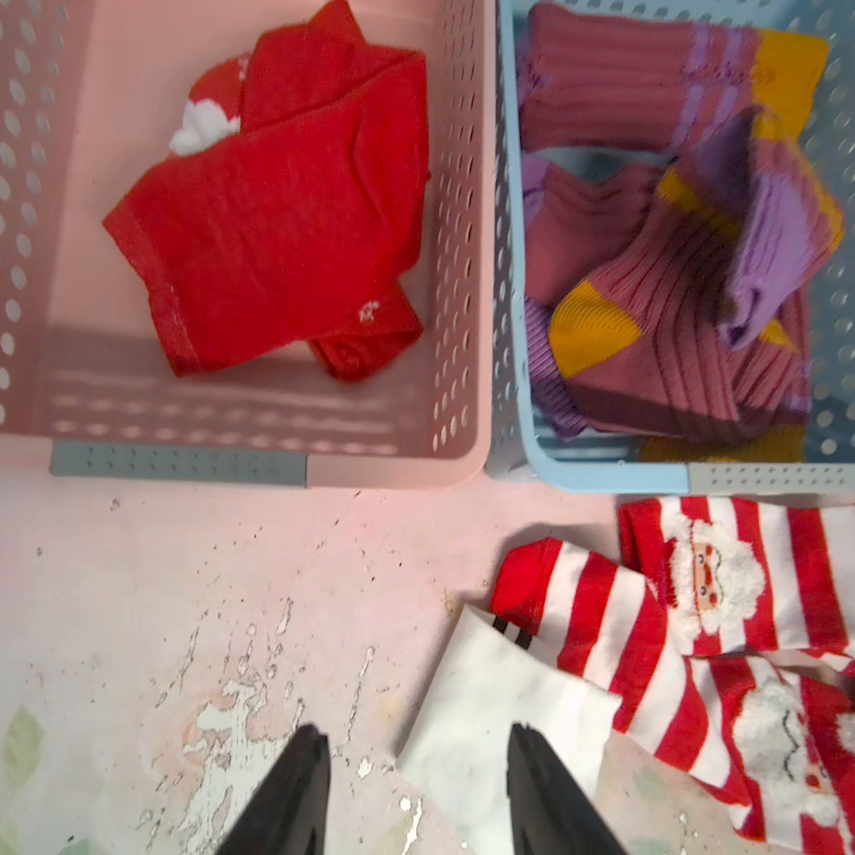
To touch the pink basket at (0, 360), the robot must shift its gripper 7.2in left, 1.1in up and 5.6in forward.
